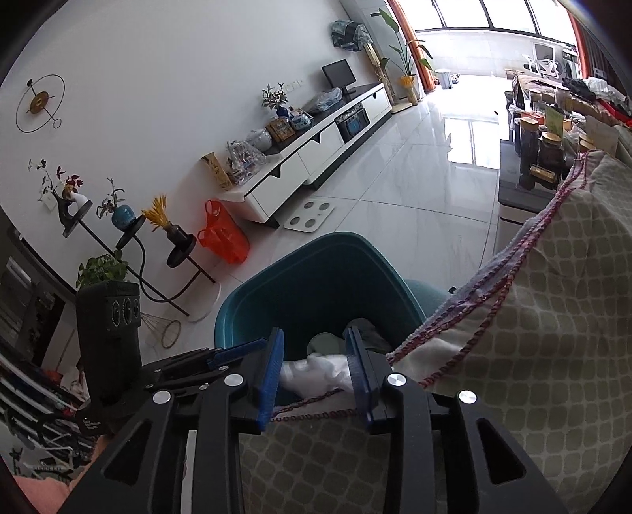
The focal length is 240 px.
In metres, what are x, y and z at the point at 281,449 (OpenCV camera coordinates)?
(-0.015, 0.085, 0.094)

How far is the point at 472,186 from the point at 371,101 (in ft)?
4.550

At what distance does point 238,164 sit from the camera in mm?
1416

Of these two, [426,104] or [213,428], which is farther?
[426,104]

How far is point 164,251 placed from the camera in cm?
131.7

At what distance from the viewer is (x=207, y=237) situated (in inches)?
53.51

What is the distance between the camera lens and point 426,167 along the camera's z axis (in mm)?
1343

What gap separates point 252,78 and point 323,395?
6.664ft

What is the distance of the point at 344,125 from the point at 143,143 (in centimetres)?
145.1

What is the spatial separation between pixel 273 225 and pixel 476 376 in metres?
1.548

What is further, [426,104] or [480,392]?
[426,104]

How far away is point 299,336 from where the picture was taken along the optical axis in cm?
35.8

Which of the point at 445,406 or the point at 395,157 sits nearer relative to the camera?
the point at 445,406

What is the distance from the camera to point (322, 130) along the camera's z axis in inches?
60.73

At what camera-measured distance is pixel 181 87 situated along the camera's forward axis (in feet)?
3.528

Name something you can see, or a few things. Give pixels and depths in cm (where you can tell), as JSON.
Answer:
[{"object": "checked cover", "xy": [553, 316]}, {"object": "plant stand", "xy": [177, 257], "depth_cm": 122.7}, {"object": "crumpled white tissue", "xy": [316, 368]}, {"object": "TV cabinet", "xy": [300, 166], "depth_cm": 151.2}, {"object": "orange bag", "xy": [223, 237], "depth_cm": 140.0}]

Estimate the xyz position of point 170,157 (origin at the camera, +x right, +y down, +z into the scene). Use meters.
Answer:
(-0.888, -0.719, 1.212)

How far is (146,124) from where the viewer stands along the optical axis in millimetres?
1031
